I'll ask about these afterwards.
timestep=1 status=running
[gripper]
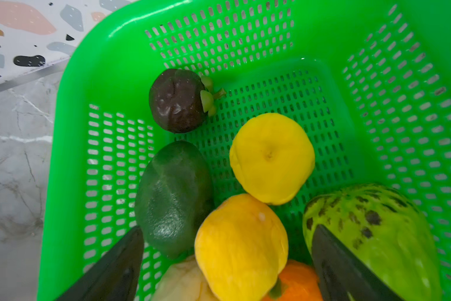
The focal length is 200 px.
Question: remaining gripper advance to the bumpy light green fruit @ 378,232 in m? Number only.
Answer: 0.01

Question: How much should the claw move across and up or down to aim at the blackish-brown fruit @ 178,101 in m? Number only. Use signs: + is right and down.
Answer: -0.04, -0.02

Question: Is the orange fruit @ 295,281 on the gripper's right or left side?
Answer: right

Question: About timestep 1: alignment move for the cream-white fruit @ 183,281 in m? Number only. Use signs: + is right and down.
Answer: -0.03, 0.07

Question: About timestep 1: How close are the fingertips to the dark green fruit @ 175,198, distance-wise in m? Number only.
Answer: 0.06

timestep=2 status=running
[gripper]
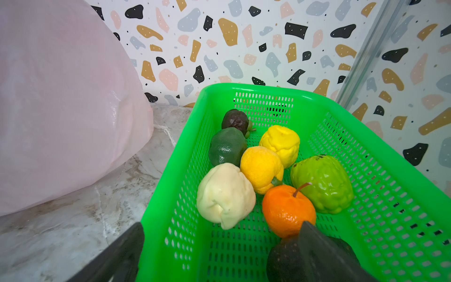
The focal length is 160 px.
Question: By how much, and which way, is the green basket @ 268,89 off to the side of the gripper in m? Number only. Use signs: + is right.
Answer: 0.11

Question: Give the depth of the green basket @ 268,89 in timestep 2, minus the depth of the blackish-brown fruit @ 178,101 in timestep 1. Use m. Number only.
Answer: 0.17

